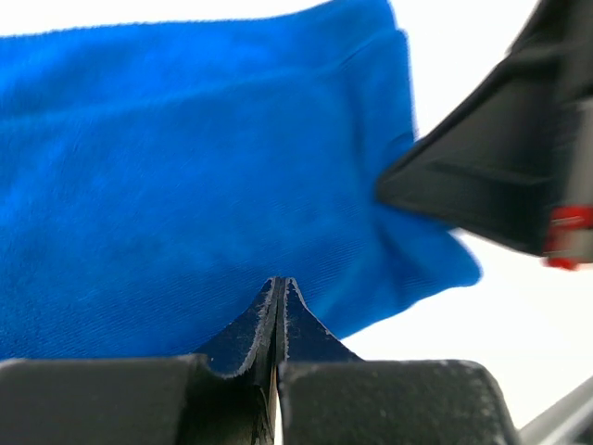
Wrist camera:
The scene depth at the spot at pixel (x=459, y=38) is two hundred forty-nine millimetres.
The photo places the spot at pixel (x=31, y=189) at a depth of one hundred twenty-four millimetres.
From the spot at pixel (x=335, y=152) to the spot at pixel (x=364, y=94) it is thirty-two millimetres.
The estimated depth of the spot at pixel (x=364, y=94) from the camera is one hundred seventy-six millimetres.
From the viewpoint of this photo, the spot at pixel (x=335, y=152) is one hundred seventy-six millimetres away.
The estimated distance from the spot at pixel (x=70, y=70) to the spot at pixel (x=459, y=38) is two hundred thirty-nine millimetres.
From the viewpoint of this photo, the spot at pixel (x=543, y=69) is one hundred nine millimetres away.
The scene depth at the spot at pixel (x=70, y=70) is one hundred thirty-five millimetres.
